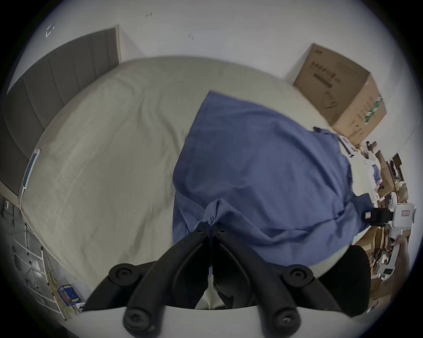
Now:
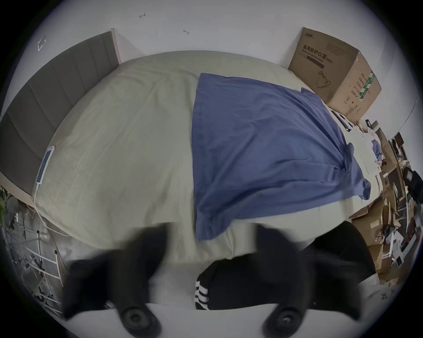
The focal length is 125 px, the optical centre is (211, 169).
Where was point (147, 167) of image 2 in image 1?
[120, 207]
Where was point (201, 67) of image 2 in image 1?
[200, 79]
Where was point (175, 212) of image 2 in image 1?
hidden
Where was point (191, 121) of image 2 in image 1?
[176, 151]
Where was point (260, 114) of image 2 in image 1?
[260, 146]
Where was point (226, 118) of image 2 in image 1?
[218, 150]
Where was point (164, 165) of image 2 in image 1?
[138, 209]
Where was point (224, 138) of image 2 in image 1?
[213, 179]
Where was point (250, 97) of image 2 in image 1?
[250, 121]
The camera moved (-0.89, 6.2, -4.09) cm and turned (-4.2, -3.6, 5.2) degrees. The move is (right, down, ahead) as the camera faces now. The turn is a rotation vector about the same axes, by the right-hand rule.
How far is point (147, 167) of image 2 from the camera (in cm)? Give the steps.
Same point in image 1: (120, 207)
Lens distortion: too large to triangulate
Estimated depth ≈ 20.5 cm
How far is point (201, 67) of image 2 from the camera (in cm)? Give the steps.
Same point in image 1: (200, 79)
Lens distortion: too large to triangulate
Estimated depth ≈ 44.3 cm
